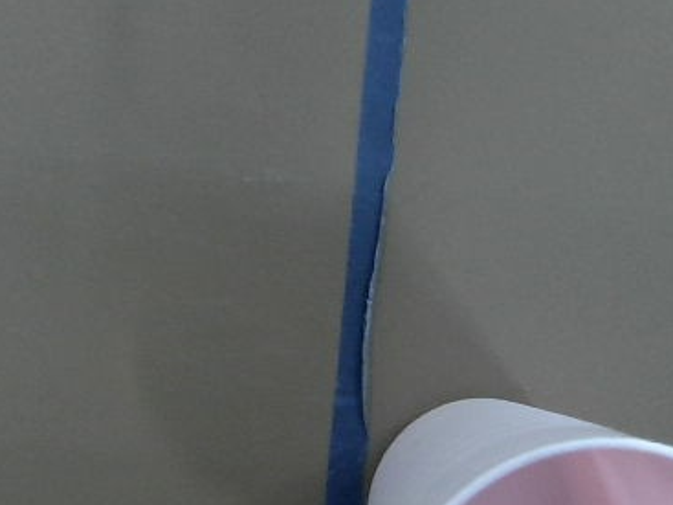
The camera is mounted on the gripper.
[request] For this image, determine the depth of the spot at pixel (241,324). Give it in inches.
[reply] 9 inches.
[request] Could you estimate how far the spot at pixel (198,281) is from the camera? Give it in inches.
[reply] 9 inches.
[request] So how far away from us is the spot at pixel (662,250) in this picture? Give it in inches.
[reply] 9 inches.
